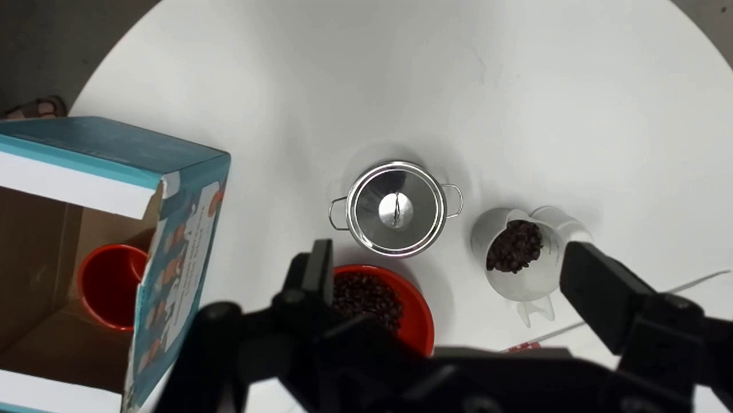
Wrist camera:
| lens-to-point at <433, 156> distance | 0.47 m |
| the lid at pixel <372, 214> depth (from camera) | 0.43 m |
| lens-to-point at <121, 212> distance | 0.32 m |
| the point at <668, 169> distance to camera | 0.48 m |
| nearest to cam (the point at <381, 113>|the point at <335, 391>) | the point at <335, 391> |
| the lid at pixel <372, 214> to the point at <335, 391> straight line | 0.33 m |
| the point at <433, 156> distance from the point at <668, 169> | 0.27 m |
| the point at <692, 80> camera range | 0.46 m |
